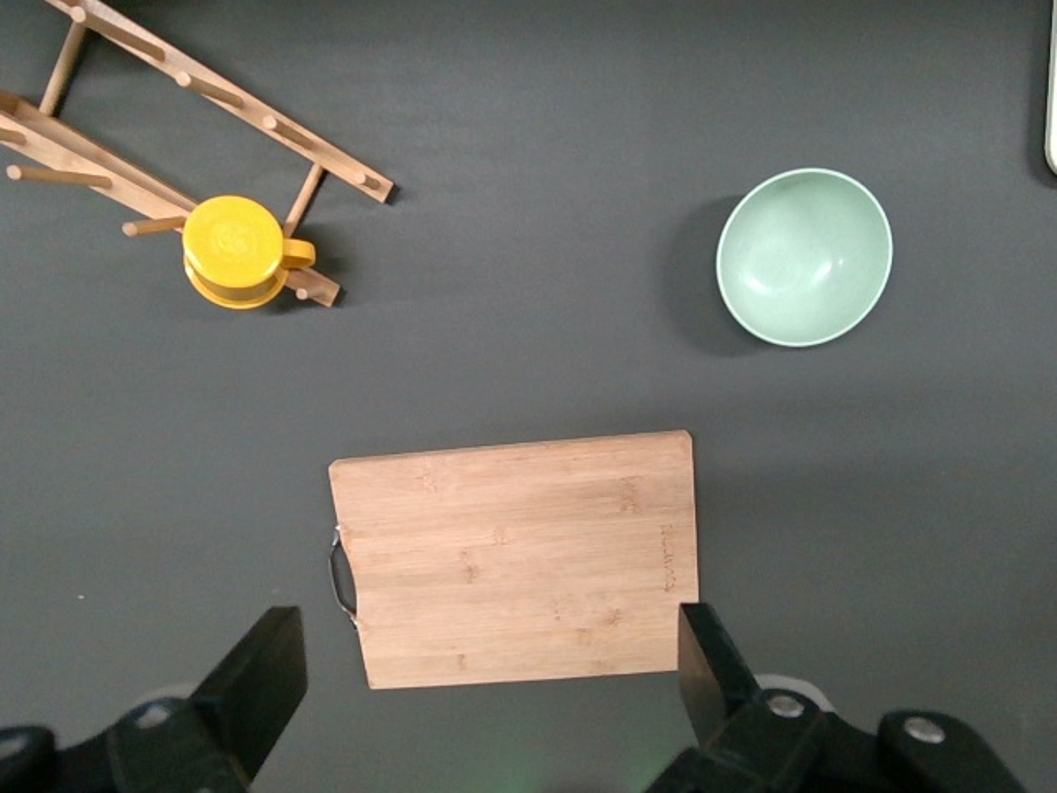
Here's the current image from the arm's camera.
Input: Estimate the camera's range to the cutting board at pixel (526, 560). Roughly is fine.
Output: 60 centimeters or so.
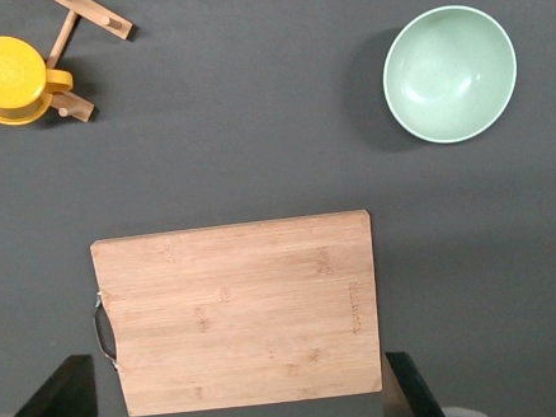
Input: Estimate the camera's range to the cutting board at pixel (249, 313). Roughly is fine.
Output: 60 centimeters or so.
